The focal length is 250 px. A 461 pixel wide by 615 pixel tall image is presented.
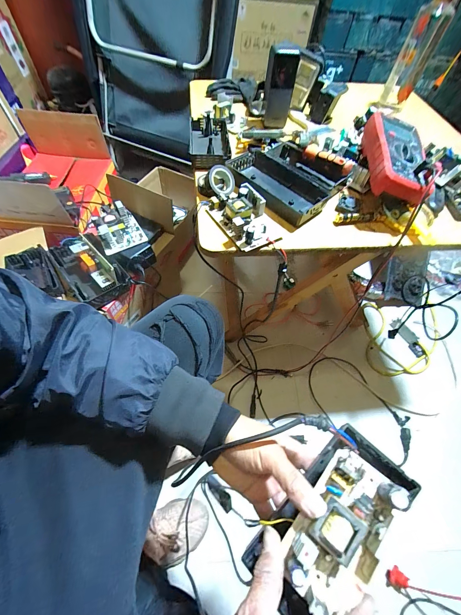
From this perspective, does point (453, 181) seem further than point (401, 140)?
Yes

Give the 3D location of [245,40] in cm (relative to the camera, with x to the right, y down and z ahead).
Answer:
(6.1, -109.2, 106.2)

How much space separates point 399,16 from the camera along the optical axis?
100.3 centimetres

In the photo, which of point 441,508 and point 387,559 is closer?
point 387,559

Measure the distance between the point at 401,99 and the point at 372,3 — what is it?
2.174 feet

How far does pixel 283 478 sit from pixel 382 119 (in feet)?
1.853

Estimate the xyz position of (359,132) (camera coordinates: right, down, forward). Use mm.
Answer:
(260, -354, 524)

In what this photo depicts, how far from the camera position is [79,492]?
0.935 ft

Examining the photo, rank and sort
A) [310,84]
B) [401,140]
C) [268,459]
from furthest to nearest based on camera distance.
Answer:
[310,84] → [401,140] → [268,459]

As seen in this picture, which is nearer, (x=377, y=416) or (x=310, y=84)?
(x=310, y=84)

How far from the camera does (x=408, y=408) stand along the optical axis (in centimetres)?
80.9

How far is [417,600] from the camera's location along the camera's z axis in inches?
22.60

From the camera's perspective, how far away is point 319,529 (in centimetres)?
22.1

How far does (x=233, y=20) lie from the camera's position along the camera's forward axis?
852mm

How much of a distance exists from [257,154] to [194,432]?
1.652 ft

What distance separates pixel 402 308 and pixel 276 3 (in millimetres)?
1178

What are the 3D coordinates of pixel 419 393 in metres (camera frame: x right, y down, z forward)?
(0.623, 0.286, 0.838)

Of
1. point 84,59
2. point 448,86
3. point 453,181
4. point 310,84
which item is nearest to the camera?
point 453,181

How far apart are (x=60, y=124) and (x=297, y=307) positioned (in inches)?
40.94

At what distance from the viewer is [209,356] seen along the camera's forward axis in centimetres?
37.6

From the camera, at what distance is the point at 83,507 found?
0.280m

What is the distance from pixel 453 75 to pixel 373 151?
1.199 metres

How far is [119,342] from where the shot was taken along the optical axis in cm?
29.9
